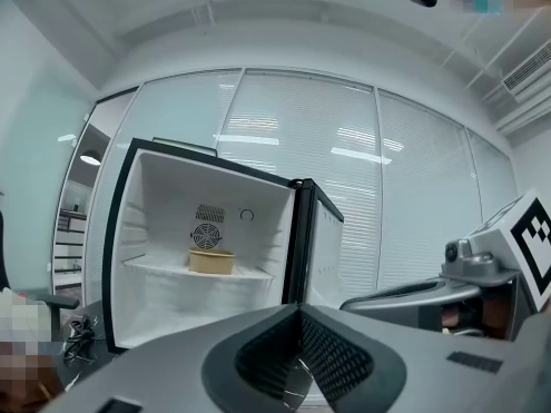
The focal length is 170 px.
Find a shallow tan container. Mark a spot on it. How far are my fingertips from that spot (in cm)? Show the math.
Where the fingertips would meet: pixel (306, 301), depth ≈ 11.0 cm
Shallow tan container: pixel (210, 262), depth ≈ 35.7 cm
Forward = object depth − fingertip depth = 35.7 − 11.0 = 24.7 cm
Right of the fingertips ≈ -20.1 cm
Down from the fingertips ≈ 3.3 cm
Straight-line distance = √(forward² + right² + down²) = √(24.7² + (-20.1)² + 3.3²) = 32.0 cm
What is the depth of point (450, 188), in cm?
105.4
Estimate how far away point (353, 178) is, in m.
0.998
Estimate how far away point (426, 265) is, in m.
0.955
